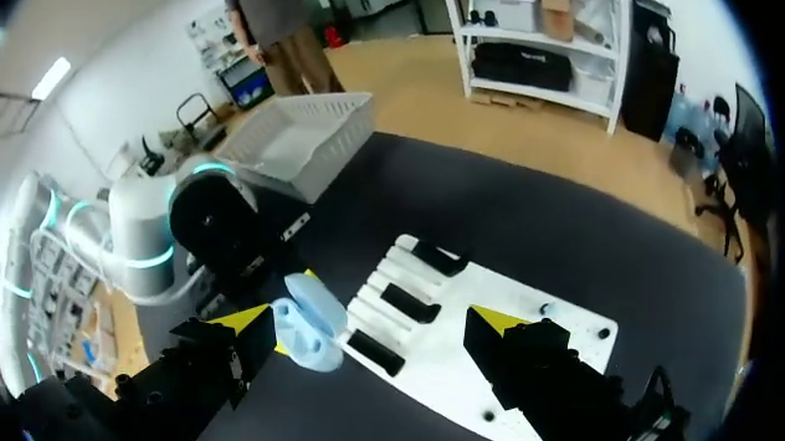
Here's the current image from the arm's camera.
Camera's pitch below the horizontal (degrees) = 51
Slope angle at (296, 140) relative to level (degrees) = 2
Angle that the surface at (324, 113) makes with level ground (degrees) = 75
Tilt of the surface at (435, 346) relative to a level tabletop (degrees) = 0
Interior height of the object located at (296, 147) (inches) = 2.9
